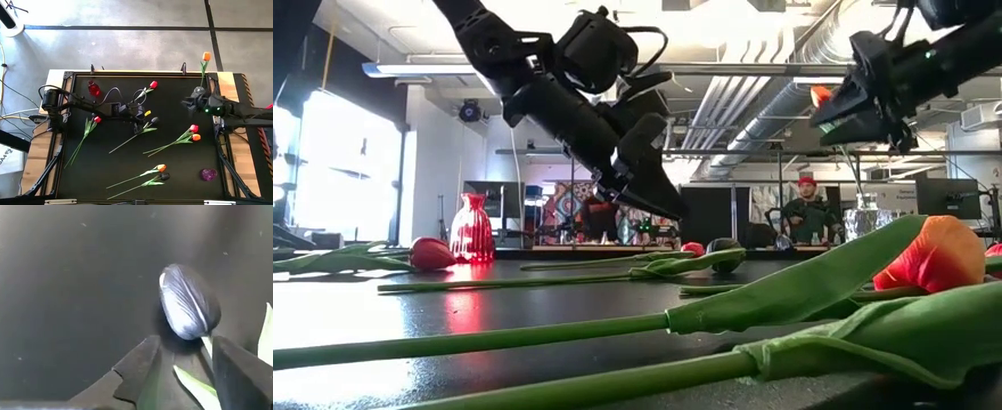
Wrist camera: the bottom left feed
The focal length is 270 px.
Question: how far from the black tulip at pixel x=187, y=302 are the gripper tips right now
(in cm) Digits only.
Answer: 4.3

